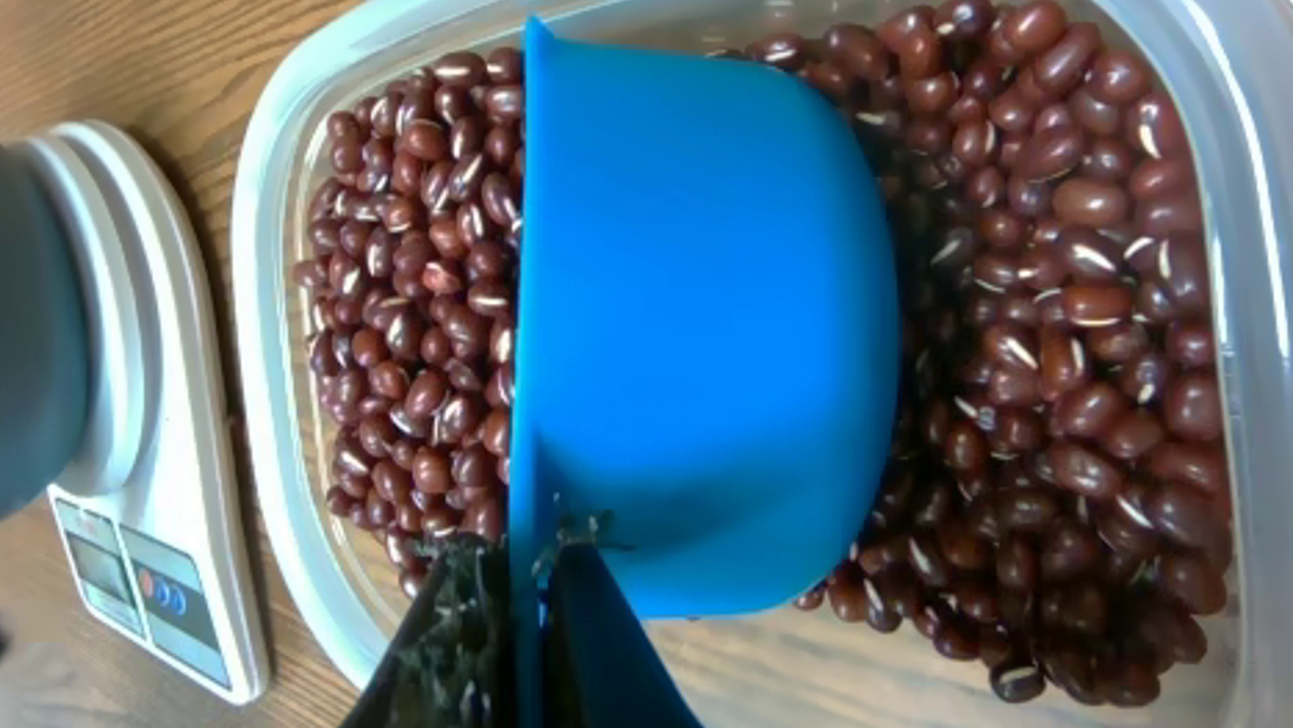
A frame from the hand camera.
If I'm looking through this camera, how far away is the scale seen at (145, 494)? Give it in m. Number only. 0.340
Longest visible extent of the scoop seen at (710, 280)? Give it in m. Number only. 0.068
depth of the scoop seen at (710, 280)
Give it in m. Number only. 0.098
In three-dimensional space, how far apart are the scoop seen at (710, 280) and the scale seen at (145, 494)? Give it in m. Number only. 0.309
